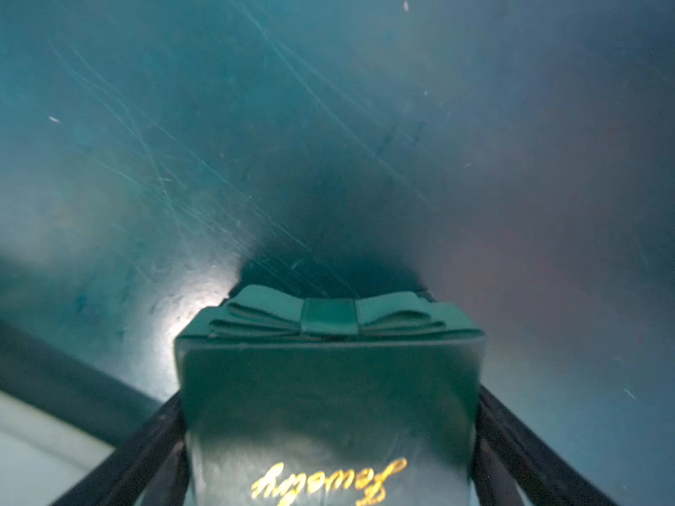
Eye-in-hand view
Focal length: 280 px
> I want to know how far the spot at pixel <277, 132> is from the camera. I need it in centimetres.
9.8
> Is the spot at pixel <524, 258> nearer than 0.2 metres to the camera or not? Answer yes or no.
Yes.
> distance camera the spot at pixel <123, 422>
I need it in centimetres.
11.3
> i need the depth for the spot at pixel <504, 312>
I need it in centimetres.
11.7
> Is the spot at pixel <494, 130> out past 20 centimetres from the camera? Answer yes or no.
No.
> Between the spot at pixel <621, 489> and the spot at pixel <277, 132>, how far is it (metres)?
0.207
